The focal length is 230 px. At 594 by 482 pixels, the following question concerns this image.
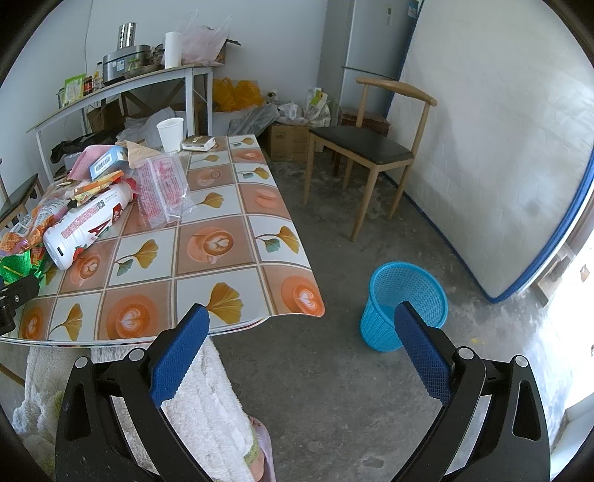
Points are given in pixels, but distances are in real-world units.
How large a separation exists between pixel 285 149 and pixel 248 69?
1.005 meters

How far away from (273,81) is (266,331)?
2.094 metres

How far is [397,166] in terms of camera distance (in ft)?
2.801

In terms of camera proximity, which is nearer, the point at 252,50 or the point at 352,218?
the point at 352,218

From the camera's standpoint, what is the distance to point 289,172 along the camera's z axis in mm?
1460

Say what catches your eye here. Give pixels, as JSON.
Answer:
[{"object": "white mattress", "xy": [501, 148]}, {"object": "blue mesh waste basket", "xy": [385, 295]}]

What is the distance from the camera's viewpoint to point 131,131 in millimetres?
1019

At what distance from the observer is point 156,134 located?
1.185m

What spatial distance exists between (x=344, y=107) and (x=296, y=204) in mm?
803

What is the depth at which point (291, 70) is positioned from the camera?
1.684 meters

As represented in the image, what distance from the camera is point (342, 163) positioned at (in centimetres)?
155.3

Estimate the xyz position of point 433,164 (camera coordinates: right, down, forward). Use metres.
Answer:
(0.770, -0.471, 1.134)

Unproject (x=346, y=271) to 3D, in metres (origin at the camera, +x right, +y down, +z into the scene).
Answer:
(0.171, 0.108, 0.903)

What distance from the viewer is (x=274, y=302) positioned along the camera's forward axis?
0.222 metres

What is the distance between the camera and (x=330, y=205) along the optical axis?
122.3cm

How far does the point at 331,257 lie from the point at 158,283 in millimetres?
785

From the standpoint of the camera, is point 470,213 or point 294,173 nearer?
point 470,213

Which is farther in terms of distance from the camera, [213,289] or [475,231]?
[475,231]
